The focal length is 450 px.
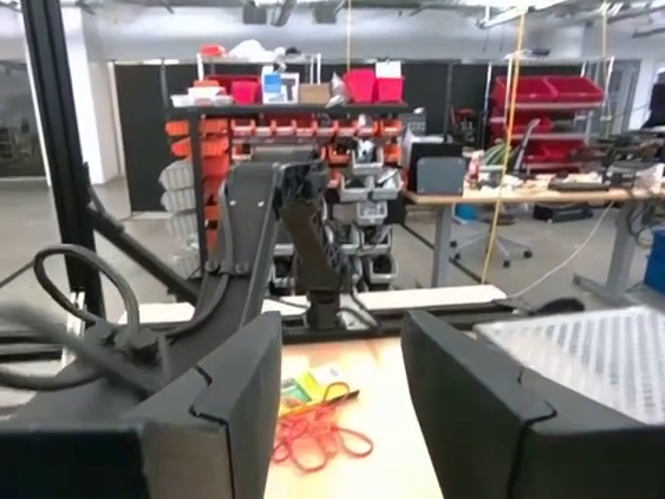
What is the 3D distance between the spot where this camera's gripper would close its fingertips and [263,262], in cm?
24.7

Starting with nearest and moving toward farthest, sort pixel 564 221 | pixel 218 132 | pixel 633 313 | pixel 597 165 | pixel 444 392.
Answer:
pixel 444 392, pixel 633 313, pixel 218 132, pixel 597 165, pixel 564 221

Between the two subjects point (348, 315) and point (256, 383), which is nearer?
point (256, 383)

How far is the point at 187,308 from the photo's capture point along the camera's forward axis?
31.97 inches

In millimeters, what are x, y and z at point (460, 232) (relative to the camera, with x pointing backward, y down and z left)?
(-3925, -147, -1080)

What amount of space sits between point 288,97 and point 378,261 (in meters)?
0.983

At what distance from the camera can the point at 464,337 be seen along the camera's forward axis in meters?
0.090

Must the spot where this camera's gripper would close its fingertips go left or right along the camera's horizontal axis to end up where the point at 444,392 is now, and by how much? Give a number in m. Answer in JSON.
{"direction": "right", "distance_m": 0.018}

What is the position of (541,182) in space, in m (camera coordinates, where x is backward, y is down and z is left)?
(-2.670, -0.385, -1.187)

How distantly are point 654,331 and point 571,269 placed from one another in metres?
3.253

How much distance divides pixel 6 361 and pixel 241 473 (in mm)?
765

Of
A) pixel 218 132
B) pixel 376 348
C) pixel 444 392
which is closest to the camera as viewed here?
pixel 444 392

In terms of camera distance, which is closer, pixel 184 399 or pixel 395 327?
pixel 184 399

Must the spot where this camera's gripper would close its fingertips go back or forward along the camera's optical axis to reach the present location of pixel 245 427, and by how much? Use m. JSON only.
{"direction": "back", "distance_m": 0.044}

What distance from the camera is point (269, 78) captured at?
7.167ft

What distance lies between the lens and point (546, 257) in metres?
3.655

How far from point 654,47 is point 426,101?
2432 mm

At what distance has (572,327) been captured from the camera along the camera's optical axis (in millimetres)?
493

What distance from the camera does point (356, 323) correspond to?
0.746 metres

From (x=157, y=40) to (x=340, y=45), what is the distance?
1967 millimetres

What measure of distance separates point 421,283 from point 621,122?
364.8cm

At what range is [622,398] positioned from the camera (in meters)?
0.377

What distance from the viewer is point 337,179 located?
226.1cm

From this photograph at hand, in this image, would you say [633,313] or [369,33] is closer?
[633,313]

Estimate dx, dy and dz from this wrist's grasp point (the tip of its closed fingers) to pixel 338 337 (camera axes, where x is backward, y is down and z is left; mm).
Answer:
(-618, 123, -7)

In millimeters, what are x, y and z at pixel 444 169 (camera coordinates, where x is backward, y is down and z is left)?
(-2277, -394, -546)

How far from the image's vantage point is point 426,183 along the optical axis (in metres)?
2.274
